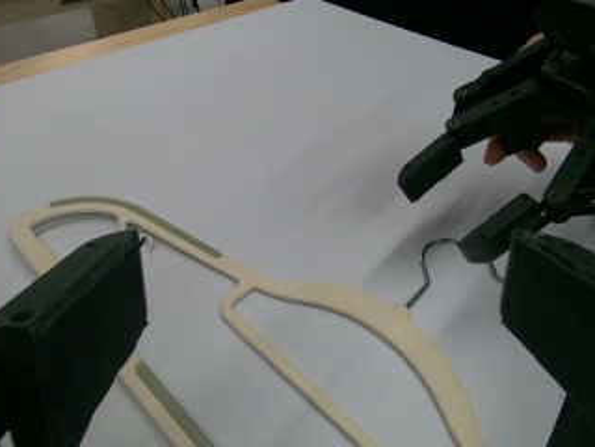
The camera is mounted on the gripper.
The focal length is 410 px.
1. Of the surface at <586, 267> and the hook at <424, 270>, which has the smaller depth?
The surface at <586, 267>
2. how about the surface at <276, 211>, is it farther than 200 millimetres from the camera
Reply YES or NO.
YES
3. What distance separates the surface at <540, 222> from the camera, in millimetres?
About 197 millimetres
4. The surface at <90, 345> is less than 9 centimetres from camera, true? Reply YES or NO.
YES
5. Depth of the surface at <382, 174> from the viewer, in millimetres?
About 325 millimetres
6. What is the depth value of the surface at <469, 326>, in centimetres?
About 23.0 centimetres
